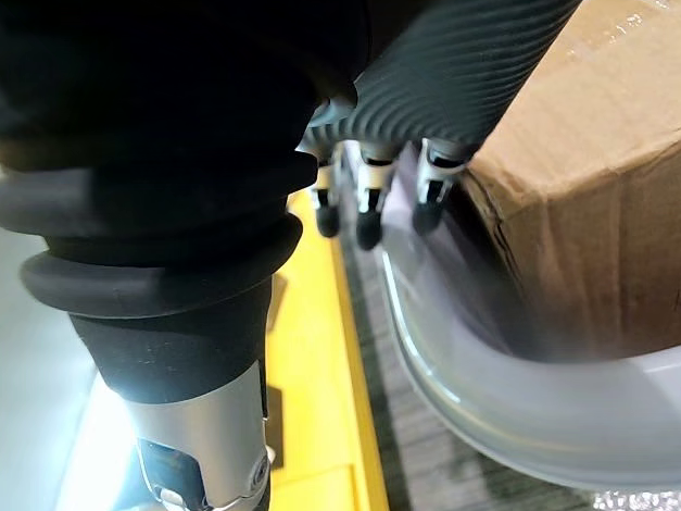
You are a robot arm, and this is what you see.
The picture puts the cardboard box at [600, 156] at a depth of 5 inches.
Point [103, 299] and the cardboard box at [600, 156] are 6 inches apart.
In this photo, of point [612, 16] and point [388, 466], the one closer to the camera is point [612, 16].
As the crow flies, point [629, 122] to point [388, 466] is 25 inches.
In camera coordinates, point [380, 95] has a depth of 3 inches.
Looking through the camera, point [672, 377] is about 4 inches away.
